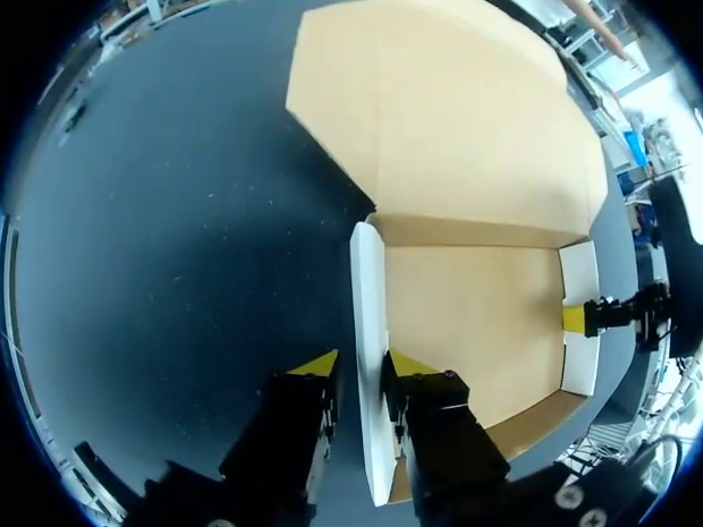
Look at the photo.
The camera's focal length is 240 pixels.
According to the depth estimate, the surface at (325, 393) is 7.5 cm from the camera.
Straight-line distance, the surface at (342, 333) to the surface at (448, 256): 7.3 cm.
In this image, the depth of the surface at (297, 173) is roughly 13.0 cm.
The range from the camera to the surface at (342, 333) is 12.1 cm.
